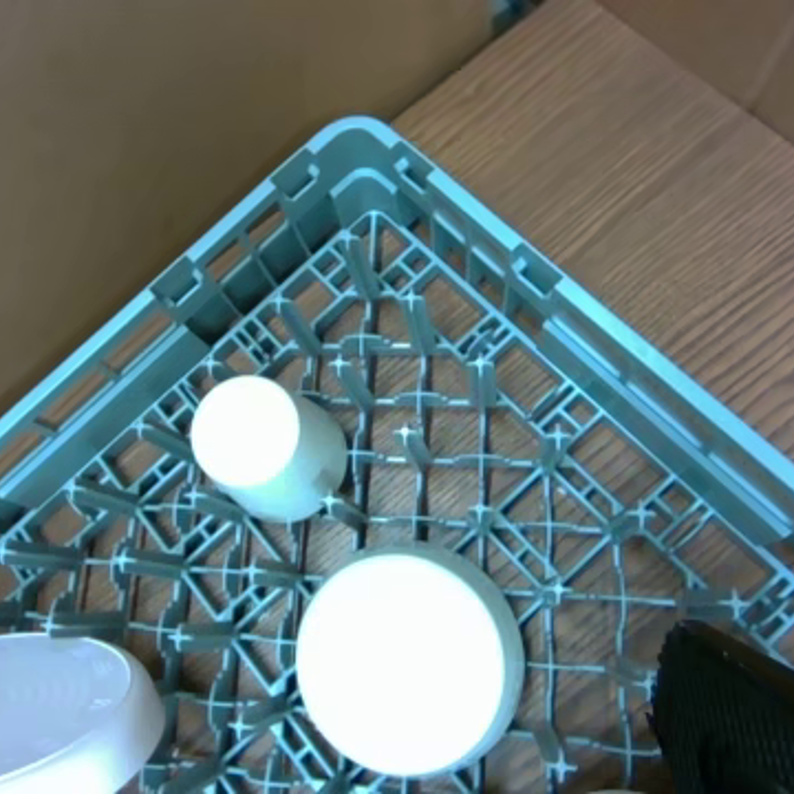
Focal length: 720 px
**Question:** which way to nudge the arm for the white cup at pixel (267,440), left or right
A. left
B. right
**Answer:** A.

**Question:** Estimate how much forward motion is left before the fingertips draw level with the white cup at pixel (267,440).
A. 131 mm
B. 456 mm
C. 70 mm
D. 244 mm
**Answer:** D.

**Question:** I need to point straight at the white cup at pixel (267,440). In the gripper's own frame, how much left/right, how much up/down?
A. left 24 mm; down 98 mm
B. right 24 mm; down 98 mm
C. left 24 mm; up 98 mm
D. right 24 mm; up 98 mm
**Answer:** A.

